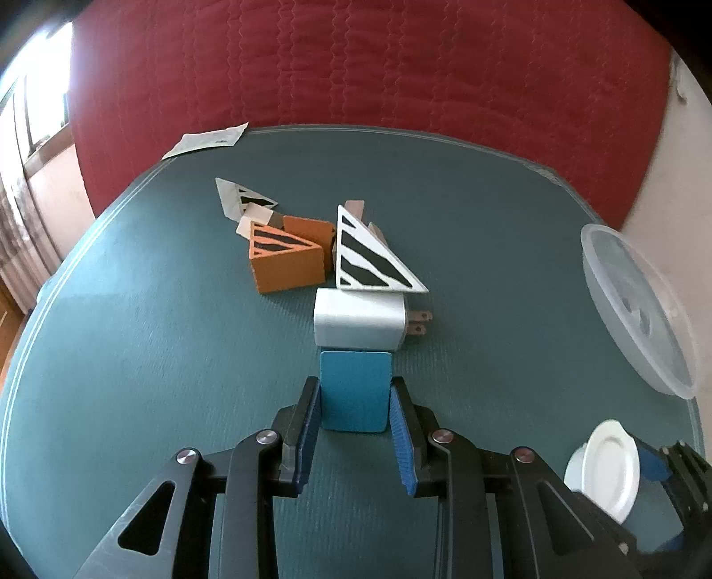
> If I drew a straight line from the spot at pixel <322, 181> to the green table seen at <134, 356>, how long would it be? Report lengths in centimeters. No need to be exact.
About 23 centimeters.
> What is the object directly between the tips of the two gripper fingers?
It is a blue block with slightly rounded corners.
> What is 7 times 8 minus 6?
50
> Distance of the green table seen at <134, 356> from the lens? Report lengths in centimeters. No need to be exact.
About 13 centimeters.
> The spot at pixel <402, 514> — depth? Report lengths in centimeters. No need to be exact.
About 9 centimeters.
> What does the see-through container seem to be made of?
It seems to be made of clear plastic.
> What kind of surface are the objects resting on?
A dark green, padded-looking tabletop
